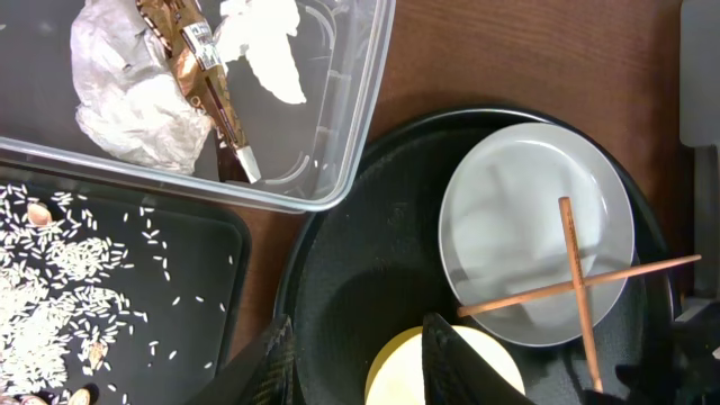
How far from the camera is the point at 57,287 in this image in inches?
9.73

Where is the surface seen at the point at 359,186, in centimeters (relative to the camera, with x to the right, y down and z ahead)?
(-0.1, -1.4, 29.6)

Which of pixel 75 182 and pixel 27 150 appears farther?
pixel 75 182

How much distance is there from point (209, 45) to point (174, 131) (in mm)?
64

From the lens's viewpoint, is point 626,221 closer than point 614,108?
Yes

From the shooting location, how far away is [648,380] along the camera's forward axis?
33.5 cm

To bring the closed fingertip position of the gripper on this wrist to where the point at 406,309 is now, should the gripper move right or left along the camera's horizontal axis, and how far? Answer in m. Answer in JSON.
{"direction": "right", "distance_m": 0.038}

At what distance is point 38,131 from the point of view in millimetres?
249

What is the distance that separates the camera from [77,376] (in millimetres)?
246

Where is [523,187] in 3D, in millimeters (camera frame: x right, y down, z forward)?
(146, -14, 327)

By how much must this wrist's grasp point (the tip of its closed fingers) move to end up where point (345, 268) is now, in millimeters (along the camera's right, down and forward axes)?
(-11, 18, 195)

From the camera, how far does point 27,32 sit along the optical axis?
0.25 metres

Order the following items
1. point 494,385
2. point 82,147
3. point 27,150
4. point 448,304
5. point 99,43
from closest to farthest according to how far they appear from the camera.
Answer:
point 494,385, point 27,150, point 99,43, point 82,147, point 448,304

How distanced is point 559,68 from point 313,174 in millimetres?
262

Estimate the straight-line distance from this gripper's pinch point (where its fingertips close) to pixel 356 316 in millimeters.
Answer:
203

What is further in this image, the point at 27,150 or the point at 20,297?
the point at 20,297

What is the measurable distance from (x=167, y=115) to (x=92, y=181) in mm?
71

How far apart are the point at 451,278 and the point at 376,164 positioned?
113 mm

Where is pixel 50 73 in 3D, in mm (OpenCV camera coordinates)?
(-217, -91, 253)

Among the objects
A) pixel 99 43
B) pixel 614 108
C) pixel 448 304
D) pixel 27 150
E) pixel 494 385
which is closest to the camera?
pixel 494 385

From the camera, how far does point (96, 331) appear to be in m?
0.25

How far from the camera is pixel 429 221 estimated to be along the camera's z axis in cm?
30.8

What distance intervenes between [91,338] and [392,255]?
0.730 feet

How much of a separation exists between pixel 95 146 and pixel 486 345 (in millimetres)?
312

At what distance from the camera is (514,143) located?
0.32 metres

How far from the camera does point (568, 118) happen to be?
0.35 meters

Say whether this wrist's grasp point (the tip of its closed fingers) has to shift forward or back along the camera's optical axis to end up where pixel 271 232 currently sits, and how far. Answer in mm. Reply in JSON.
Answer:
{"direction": "forward", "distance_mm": 186}
